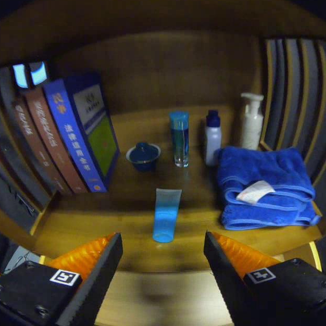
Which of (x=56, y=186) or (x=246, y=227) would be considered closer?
(x=246, y=227)

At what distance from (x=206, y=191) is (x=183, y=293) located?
214mm

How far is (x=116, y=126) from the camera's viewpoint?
42.4 cm

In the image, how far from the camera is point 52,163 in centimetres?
28.2

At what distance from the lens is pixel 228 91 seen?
0.360 m

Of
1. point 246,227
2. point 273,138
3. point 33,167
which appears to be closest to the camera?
point 246,227

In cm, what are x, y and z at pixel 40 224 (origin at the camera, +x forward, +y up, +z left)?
(25.3, -13.8, 24.6)

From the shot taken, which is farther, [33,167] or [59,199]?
[59,199]

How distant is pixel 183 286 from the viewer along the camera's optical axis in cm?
17.2

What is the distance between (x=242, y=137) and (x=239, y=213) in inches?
8.69

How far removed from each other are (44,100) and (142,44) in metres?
0.248

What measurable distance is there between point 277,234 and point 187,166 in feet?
0.824

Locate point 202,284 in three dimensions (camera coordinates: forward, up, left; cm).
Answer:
(17.2, -19.0, -5.5)

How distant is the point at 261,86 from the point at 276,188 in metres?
0.310

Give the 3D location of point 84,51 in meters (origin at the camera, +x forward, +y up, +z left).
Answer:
(0.285, 0.305, 0.184)

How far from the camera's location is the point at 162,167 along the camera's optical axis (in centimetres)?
39.4

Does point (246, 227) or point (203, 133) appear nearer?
point (246, 227)

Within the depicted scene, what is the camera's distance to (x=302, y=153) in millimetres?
248

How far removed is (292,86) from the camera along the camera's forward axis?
233 millimetres

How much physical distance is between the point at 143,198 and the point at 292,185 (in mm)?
265

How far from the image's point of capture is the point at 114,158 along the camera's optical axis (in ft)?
1.382

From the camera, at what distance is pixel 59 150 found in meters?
0.269

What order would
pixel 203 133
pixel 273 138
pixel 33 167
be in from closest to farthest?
1. pixel 33 167
2. pixel 273 138
3. pixel 203 133
